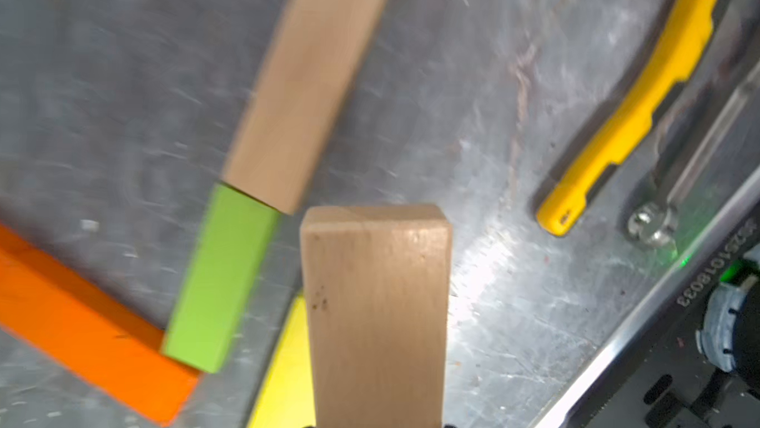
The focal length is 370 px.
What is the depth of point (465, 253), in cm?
16.9
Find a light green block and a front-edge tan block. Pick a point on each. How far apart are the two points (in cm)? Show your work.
Light green block: pixel (241, 220), depth ≈ 15.4 cm
Front-edge tan block: pixel (375, 253), depth ≈ 7.3 cm
Difference in the image plane ≈ 5.8 cm
Depth difference = 15.4 - 7.3 = 8.1 cm
Straight-line distance = √(difference in the image plane² + depth difference²) = √(5.8² + 8.1²) = 10.0 cm
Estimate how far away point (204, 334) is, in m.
0.164
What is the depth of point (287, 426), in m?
0.170
